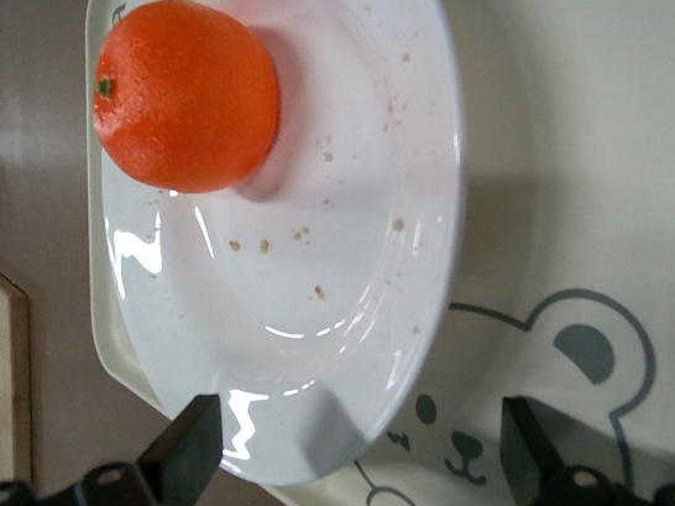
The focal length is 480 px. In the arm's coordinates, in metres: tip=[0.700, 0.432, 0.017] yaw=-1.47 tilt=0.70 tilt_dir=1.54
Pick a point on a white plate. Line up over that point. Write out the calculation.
White plate: at (284, 293)
Spot straight below the gripper: (367, 409)
Error right in the image: about -0.043 m
Error up in the image: about 0.036 m
Image right, in the arm's axes = (cos(yaw), sin(yaw)) = (cos(-1.47), sin(-1.47)) = (0.101, -0.995)
Image up, in the arm's axes = (-sin(yaw), cos(yaw)) = (0.995, 0.101)
Move = error right * image right + error up * image up = -0.043 * (0.101, -0.995) + 0.036 * (0.995, 0.101) = (0.031, 0.046) m
New position = tip + move = (0.700, 0.432) + (0.031, 0.046) = (0.731, 0.478) m
Length of the move = sqrt(0.031^2 + 0.046^2) = 0.055 m
Lined up to begin with (within 0.02 m)? 0.055 >= 0.02, so no
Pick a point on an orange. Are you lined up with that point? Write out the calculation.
Orange: at (186, 95)
Spot straight below the gripper: (367, 409)
Error right in the image: about -0.042 m
Error up in the image: about 0.107 m
Image right, in the arm's axes = (cos(yaw), sin(yaw)) = (cos(-1.47), sin(-1.47)) = (0.101, -0.995)
Image up, in the arm's axes = (-sin(yaw), cos(yaw)) = (0.995, 0.101)
Move = error right * image right + error up * image up = -0.042 * (0.101, -0.995) + 0.107 * (0.995, 0.101) = (0.102, 0.053) m
New position = tip + move = (0.700, 0.432) + (0.102, 0.053) = (0.802, 0.485) m
Length of the move = sqrt(0.102^2 + 0.053^2) = 0.115 m
Lined up (within 0.02 m)? 0.115 >= 0.02, so no
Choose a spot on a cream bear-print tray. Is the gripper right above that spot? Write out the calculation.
Cream bear-print tray: at (619, 56)
Spot straight below the gripper: (367, 409)
Error right in the image: about 0.079 m
Error up in the image: about 0.105 m
Image right, in the arm's axes = (cos(yaw), sin(yaw)) = (cos(-1.47), sin(-1.47)) = (0.101, -0.995)
Image up, in the arm's axes = (-sin(yaw), cos(yaw)) = (0.995, 0.101)
Move = error right * image right + error up * image up = 0.079 * (0.101, -0.995) + 0.105 * (0.995, 0.101) = (0.112, -0.068) m
New position = tip + move = (0.700, 0.432) + (0.112, -0.068) = (0.812, 0.364) m
Length of the move = sqrt(0.112^2 + (-0.068)^2) = 0.131 m
Lined up (within 0.02 m)? 0.131 >= 0.02, so no
